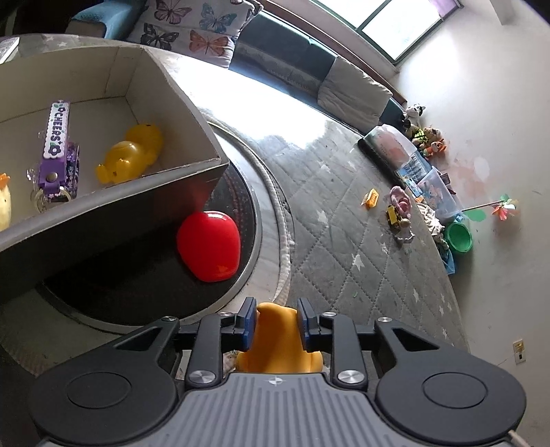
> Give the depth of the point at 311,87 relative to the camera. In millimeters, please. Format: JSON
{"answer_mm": 1630}
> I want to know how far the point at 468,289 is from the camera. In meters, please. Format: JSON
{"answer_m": 1.484}
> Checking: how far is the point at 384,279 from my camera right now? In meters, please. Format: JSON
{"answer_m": 0.324}
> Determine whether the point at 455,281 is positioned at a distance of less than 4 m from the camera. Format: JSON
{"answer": true}
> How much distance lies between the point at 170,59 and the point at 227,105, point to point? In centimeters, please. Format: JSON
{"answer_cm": 15.6}
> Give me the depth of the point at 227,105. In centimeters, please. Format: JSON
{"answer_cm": 33.3}
